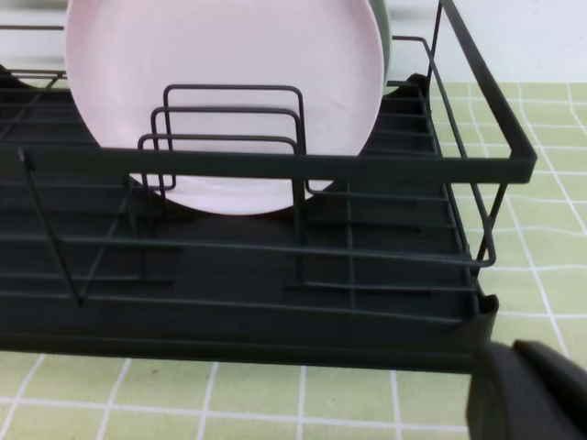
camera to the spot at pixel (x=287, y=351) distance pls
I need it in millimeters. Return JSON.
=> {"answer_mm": 296}
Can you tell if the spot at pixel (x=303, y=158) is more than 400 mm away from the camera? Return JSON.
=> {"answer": false}
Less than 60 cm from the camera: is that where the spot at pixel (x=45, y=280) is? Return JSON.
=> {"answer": true}
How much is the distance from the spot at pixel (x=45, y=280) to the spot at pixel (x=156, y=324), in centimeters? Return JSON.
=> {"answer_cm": 8.1}
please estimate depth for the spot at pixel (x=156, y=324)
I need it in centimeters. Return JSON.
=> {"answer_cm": 30.6}
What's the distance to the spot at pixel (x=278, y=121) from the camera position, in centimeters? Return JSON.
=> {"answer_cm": 37.1}
